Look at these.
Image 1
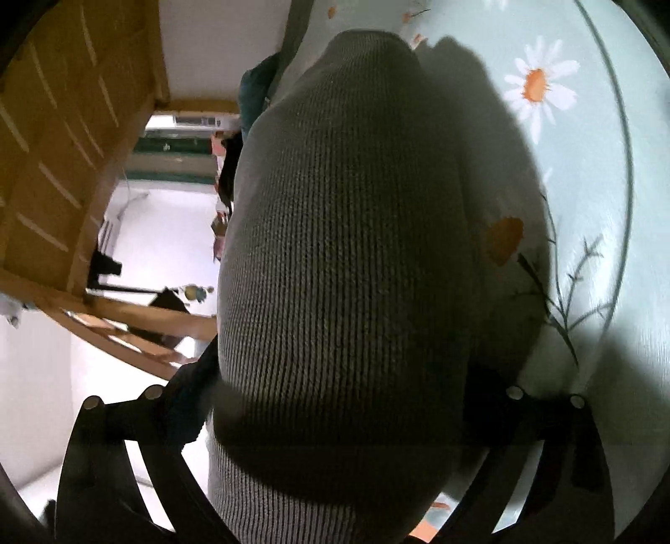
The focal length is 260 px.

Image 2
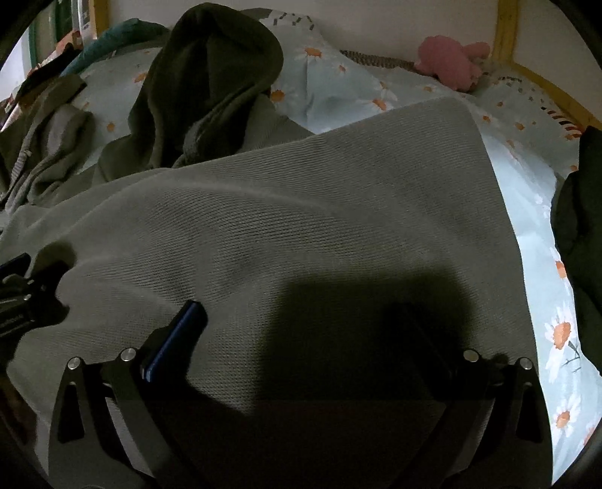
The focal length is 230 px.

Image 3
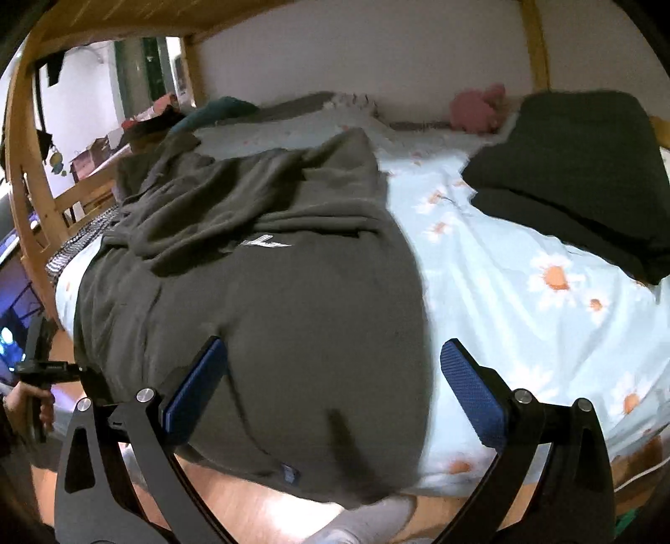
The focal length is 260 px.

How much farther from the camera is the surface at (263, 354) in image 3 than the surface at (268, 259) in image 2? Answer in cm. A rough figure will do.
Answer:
8
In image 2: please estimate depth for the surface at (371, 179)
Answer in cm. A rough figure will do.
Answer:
11
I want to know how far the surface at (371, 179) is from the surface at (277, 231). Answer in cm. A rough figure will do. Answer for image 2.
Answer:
5
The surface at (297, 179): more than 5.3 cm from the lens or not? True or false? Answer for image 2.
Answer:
true
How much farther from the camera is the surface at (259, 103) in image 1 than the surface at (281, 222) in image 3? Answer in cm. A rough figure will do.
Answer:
51
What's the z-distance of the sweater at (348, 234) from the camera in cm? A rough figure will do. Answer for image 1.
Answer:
7
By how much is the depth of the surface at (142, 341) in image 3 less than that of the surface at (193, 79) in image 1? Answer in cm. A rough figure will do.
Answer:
61
